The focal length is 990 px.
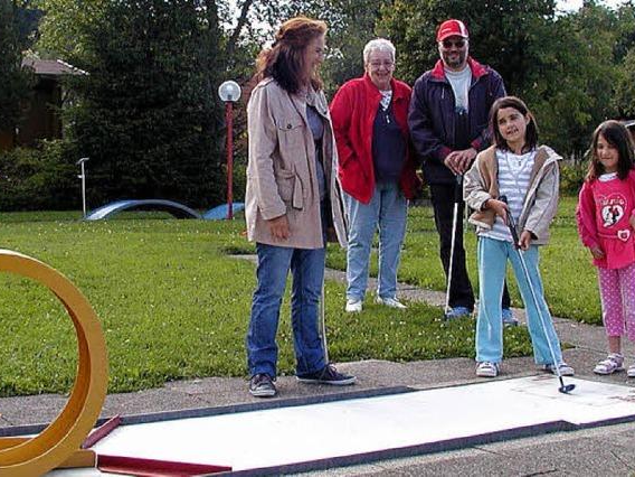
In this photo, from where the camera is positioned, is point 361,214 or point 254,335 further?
point 361,214

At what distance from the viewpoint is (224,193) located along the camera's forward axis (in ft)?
88.9

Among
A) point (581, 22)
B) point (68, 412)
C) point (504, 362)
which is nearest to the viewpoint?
point (68, 412)

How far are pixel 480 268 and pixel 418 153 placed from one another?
1735 millimetres

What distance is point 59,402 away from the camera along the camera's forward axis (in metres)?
4.94

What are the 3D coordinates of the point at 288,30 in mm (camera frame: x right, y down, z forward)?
(-153, -1115, 5319)

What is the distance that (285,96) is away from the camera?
5323 mm

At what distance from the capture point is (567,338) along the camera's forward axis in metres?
7.17

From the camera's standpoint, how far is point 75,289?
3685 millimetres

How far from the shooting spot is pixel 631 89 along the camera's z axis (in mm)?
58619

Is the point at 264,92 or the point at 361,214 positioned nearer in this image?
the point at 264,92

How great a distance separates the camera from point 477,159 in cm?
614

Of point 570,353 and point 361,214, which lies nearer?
point 570,353

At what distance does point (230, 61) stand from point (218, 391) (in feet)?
76.2

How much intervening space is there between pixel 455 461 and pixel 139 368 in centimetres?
220

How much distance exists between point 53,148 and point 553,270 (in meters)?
18.6

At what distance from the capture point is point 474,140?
24.3ft

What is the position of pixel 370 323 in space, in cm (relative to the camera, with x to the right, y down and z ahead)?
(39, 61, 720)

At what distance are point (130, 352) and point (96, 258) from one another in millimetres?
5389

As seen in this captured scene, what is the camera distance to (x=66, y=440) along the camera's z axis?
3.70 meters

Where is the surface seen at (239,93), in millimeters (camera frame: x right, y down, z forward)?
(-1632, -3040, 20764)

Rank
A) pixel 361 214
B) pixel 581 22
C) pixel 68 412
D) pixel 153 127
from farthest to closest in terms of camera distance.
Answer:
pixel 581 22, pixel 153 127, pixel 361 214, pixel 68 412

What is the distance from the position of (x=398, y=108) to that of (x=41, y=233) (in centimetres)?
931
